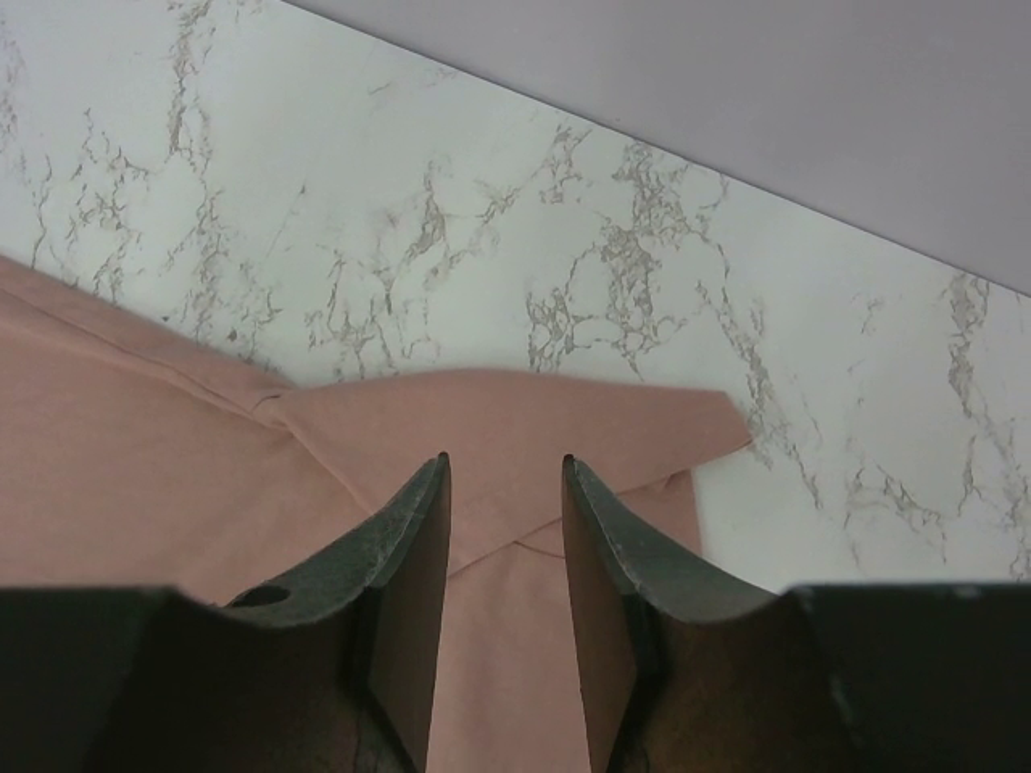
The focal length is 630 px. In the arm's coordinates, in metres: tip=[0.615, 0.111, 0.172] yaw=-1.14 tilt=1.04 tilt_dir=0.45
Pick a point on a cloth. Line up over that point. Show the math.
Cloth: at (163, 462)
Where the gripper would land: (517, 486)
Error right in the picture ≈ -0.174 m
Error up in the picture ≈ 0.013 m
Picture right, in the arm's axes = (cos(yaw), sin(yaw)) = (cos(-1.14), sin(-1.14)) = (0.418, -0.909)
Picture up, in the arm's axes = (-sin(yaw), cos(yaw)) = (0.909, 0.418)
Move = error right · picture right + error up · picture up = -0.174 · (0.418, -0.909) + 0.013 · (0.909, 0.418) = (-0.061, 0.164) m
Target = tip + move = (0.615, 0.111) + (-0.061, 0.164) = (0.554, 0.275) m
Distance to move = √((-0.061)² + 0.164²) = 0.175 m
Lined up before moving (within 0.02 m)? 0.175 ≥ 0.02, so no
